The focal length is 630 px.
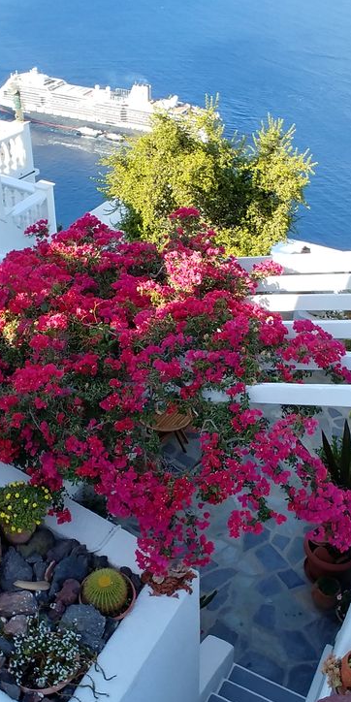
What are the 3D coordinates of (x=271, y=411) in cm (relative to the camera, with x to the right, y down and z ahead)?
(135, 85, 876)

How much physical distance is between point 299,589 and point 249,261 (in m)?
3.80

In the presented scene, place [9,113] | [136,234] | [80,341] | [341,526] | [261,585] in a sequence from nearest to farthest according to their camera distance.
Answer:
[341,526] → [80,341] → [261,585] → [136,234] → [9,113]

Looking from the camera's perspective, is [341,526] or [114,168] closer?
[341,526]

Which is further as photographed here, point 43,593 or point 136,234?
point 136,234

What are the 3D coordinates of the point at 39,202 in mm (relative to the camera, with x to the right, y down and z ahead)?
(-2429, -2645, 11377)

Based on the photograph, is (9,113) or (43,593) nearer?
(43,593)

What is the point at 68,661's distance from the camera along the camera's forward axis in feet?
12.7

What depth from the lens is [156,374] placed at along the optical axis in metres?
4.66

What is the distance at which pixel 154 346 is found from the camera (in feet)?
16.0

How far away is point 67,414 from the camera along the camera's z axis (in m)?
4.74

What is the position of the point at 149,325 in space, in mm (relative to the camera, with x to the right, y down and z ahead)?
(-208, -205, 5104)

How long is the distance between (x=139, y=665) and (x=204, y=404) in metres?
1.83

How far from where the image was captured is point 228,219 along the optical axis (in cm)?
949

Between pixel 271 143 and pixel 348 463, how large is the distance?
5136 millimetres

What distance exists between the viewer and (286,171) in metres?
9.12

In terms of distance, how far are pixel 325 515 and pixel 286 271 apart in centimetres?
407

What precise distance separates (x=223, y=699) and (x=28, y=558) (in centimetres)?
245

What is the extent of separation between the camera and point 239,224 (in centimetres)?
948

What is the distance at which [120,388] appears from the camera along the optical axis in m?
4.82

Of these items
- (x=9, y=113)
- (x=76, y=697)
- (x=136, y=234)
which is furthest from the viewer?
(x=9, y=113)

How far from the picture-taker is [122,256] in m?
6.29

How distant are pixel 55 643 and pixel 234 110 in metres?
58.5
